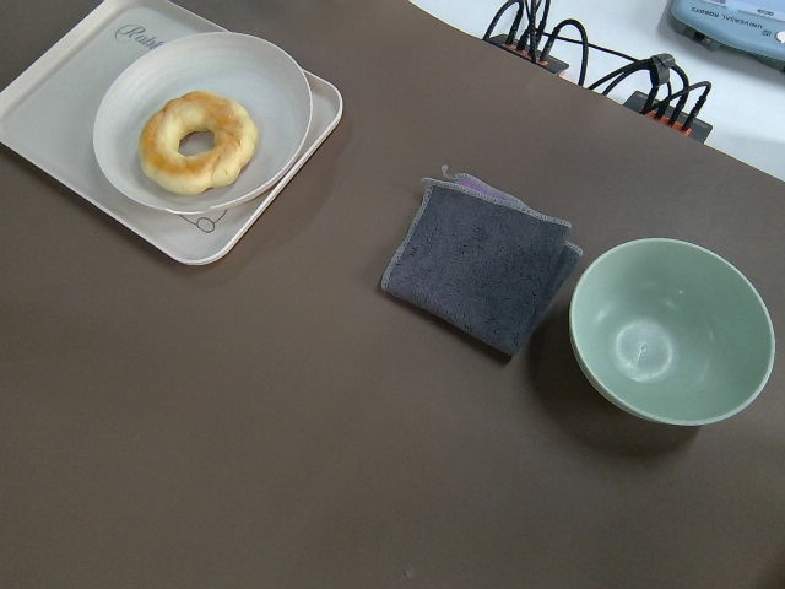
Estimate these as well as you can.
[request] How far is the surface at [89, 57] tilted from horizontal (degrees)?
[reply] 0
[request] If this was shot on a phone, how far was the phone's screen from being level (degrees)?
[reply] 23
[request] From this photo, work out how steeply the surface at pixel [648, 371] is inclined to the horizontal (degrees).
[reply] 2
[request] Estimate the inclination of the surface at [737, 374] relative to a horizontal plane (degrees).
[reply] 61
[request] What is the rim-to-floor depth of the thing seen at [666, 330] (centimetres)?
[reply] 4
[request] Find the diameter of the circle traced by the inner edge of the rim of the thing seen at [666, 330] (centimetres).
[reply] 13
